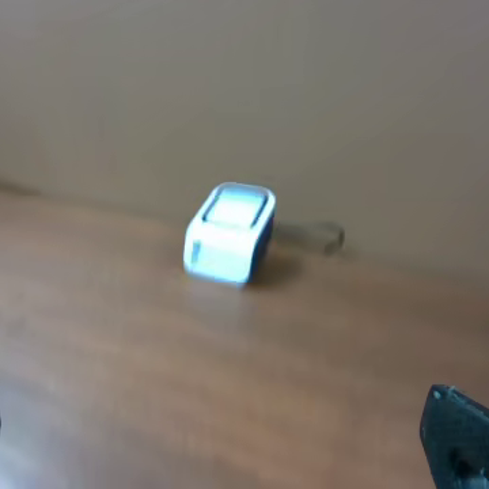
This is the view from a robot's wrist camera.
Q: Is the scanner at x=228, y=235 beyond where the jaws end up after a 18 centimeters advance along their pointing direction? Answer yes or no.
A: yes
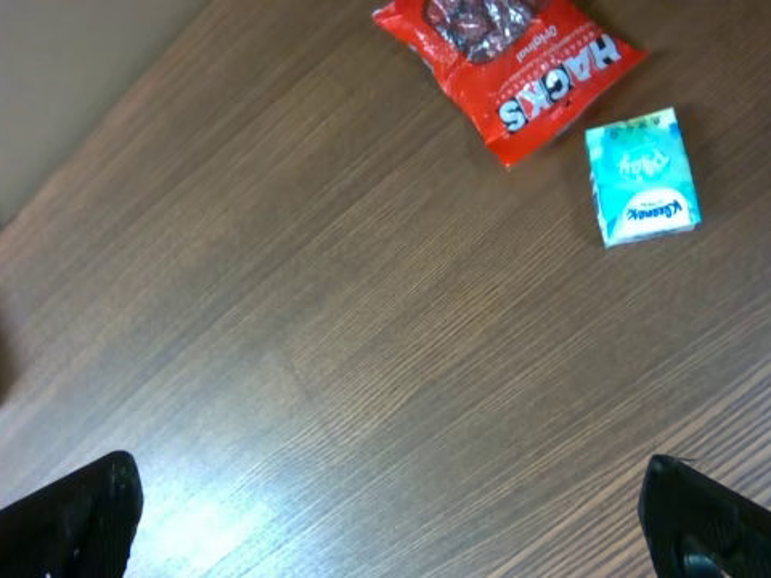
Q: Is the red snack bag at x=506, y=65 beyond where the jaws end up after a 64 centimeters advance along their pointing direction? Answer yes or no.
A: no
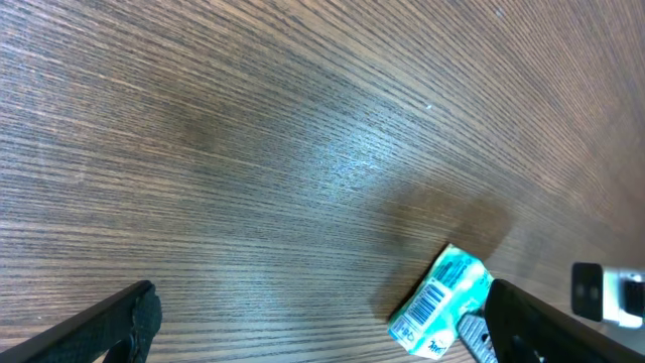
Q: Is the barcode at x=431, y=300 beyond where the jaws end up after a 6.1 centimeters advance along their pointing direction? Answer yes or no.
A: yes
